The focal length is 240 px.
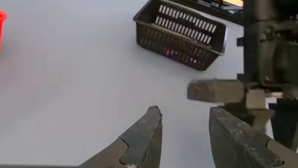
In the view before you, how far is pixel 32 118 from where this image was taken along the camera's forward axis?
0.28 m

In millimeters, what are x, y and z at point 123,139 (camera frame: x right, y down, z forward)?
(-7, 17, 73)

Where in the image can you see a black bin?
[181, 34]

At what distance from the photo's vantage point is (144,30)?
386mm

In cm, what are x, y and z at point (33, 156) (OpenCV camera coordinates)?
(-11.6, 7.3, 24.7)

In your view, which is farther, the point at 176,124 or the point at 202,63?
the point at 202,63

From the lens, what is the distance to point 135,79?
1.181 feet

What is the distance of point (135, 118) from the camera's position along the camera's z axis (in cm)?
30.9

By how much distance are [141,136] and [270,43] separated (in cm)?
21.0

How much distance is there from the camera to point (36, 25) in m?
0.39

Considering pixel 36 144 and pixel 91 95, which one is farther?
pixel 91 95

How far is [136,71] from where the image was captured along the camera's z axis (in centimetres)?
37.1

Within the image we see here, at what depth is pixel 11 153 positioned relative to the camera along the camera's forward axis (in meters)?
0.24

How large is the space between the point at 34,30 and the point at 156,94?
0.720ft

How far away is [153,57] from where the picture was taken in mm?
408

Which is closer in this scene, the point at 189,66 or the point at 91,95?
the point at 91,95

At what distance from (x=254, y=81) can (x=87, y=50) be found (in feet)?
0.82

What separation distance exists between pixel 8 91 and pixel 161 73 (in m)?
0.21
